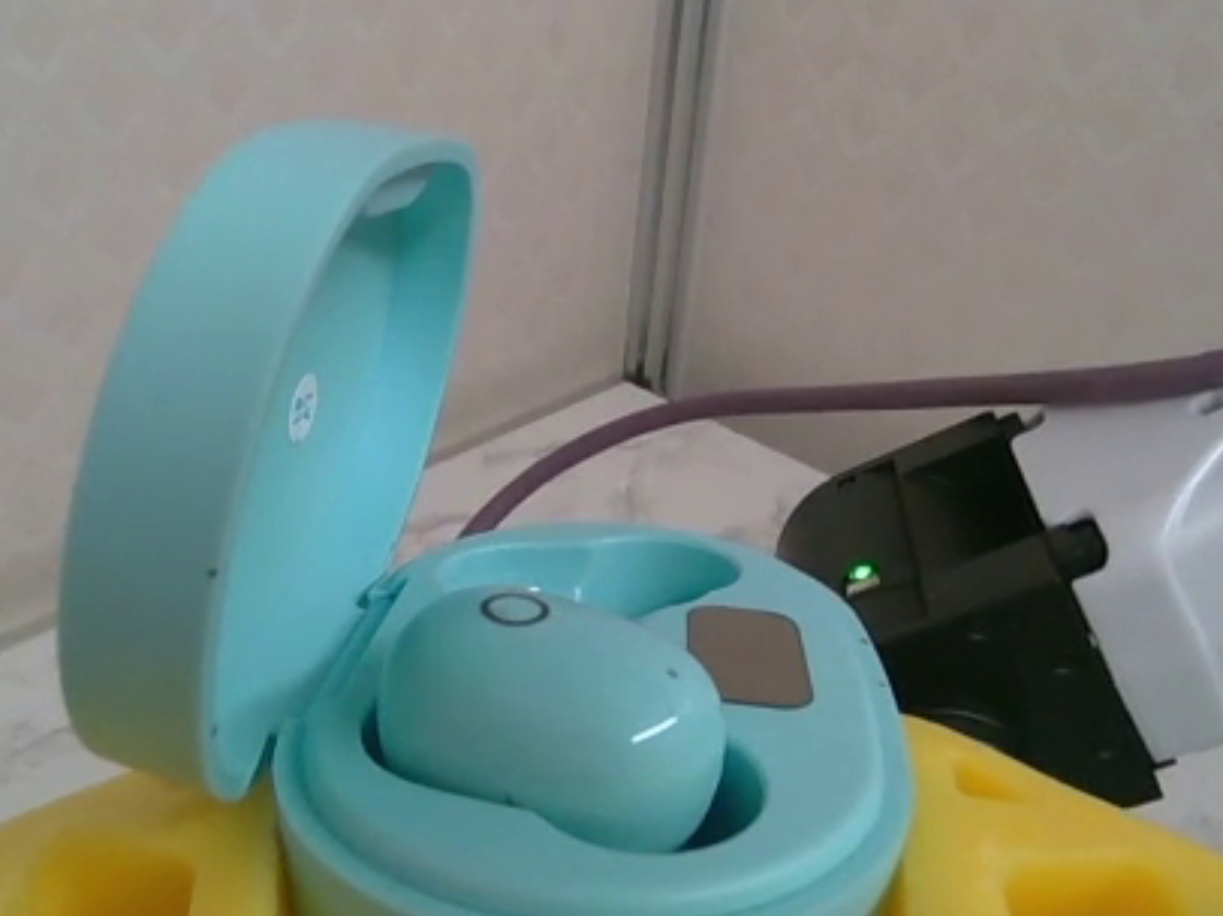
**Question:** In this wrist-camera shot, is the teal earbud to the right or the left of the lid?
A: right B: left
**Answer:** A: right

**Question:** quick one: in the image, would the lid go down or up to get to the teal earbud?
A: up B: down
**Answer:** B: down

